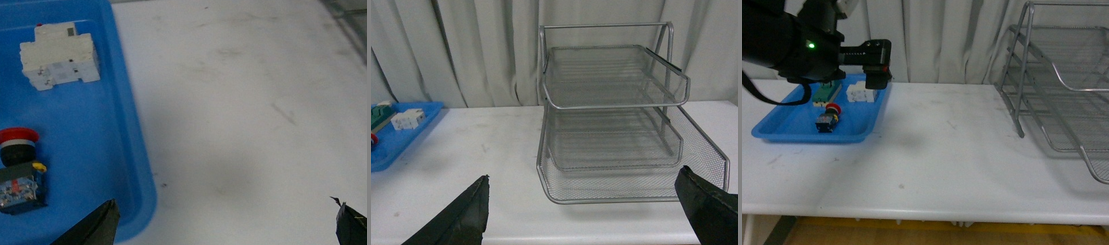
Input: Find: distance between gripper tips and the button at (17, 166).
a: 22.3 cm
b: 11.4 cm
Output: a
